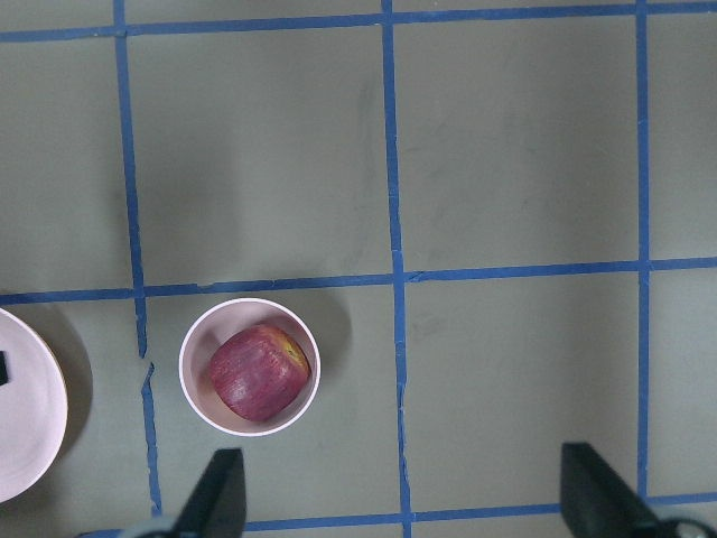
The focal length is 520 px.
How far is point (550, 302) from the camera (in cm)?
50.1
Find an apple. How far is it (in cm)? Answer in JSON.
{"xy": [258, 372], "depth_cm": 45.4}
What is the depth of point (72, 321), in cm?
49.2
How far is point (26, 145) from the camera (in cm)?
47.7
